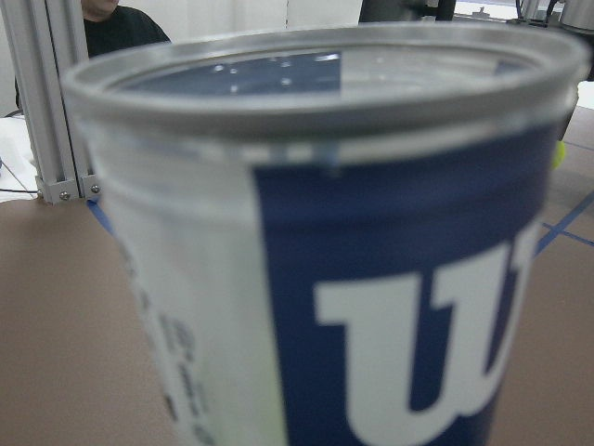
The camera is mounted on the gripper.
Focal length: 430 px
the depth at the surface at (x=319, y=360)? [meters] around 0.134m
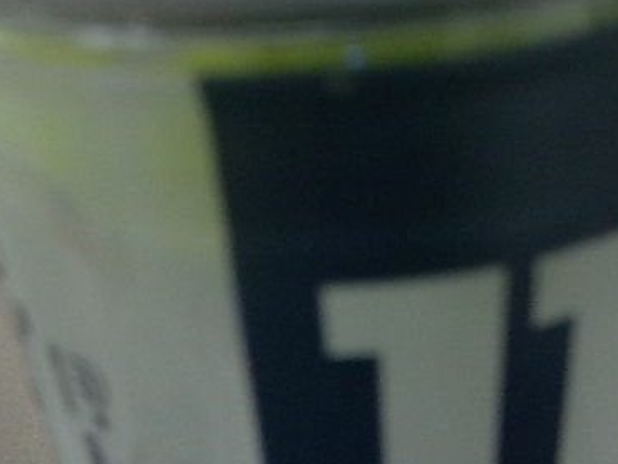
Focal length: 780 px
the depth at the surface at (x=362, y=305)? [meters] around 0.121m
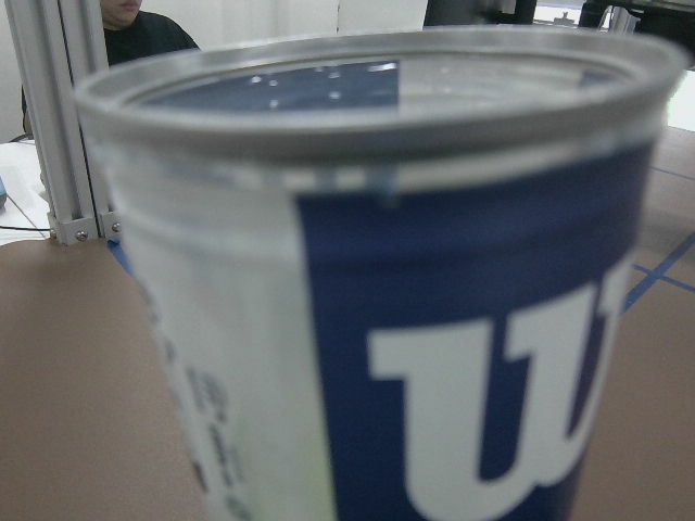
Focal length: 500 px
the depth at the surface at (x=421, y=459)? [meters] around 0.146m
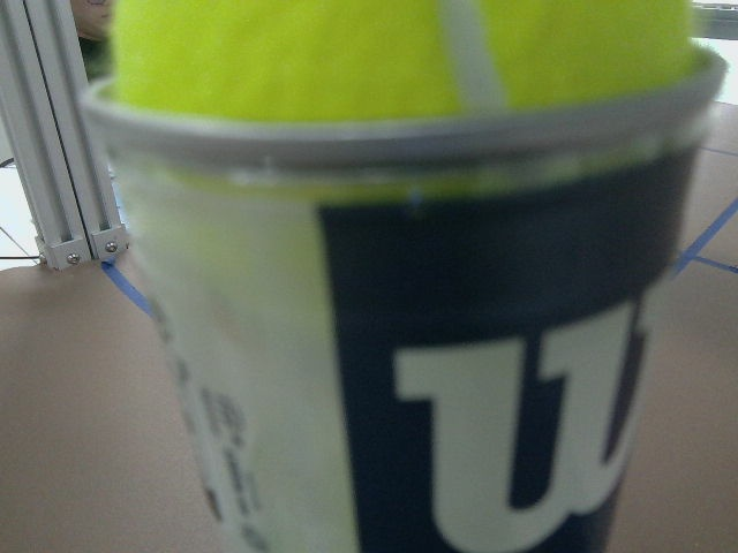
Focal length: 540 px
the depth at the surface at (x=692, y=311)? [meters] around 0.422m
